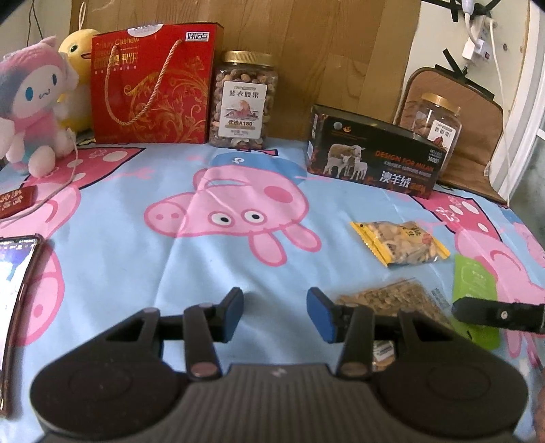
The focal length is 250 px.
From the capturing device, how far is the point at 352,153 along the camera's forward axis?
1.016 ft

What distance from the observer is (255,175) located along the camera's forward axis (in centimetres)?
29.5

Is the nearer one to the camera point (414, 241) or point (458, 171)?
point (414, 241)

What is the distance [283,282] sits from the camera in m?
0.18

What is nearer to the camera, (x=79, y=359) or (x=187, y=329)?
(x=79, y=359)

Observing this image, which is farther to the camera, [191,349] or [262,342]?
[262,342]

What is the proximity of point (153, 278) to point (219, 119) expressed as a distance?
26.9cm

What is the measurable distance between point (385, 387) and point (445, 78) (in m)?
0.63

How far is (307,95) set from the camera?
45.1cm

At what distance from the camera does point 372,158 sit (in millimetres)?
311

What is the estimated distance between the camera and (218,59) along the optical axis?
0.976ft

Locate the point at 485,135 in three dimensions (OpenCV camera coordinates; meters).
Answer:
(0.567, -0.267, 0.480)

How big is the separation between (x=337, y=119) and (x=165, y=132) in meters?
0.26

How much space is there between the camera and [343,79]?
430mm

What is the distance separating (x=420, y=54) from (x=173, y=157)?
0.54 m

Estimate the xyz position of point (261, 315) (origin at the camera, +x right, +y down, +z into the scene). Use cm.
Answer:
(-1.1, 5.1, 15.2)

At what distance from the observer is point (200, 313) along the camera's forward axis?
0.09 m
